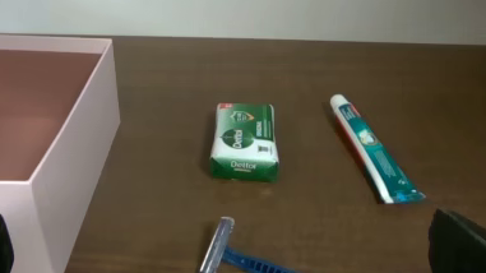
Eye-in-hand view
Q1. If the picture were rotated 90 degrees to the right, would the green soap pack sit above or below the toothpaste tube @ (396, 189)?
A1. above

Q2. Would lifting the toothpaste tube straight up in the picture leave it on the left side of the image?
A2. no

